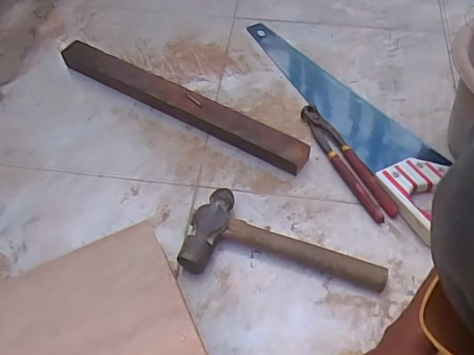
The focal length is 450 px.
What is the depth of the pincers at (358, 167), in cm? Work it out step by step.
Edge pixels: (304, 106), (392, 218)
True span ≈ 21.1 cm
Span in the image = √((392 − 304)² + (218 − 106)²) = 142 px
Distance = focal length × true span ÷ span in the image = 450 × 21.1 ÷ 142 = 66.9 cm
